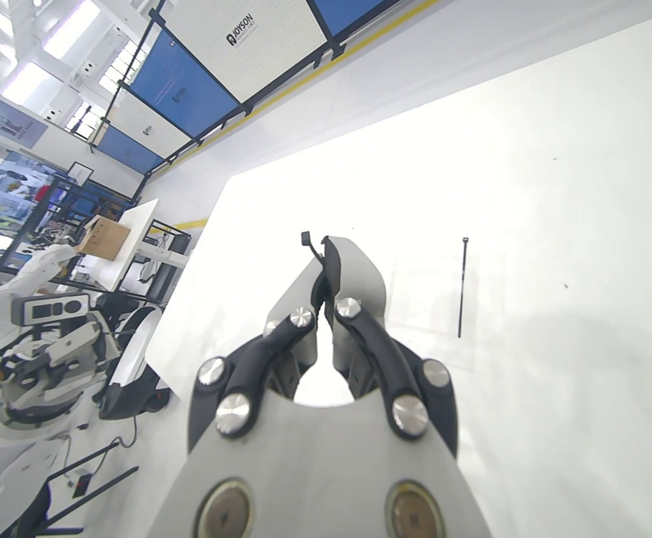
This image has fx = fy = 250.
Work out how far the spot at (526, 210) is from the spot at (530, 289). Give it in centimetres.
approximately 8.6 centimetres
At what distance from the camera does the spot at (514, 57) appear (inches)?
approximately 42.5 inches
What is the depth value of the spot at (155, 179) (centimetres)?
approximately 406.4 centimetres
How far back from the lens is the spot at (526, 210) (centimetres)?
approximately 24.1 centimetres
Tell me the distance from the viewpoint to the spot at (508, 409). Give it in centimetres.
approximately 19.2 centimetres
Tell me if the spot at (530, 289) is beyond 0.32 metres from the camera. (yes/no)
no
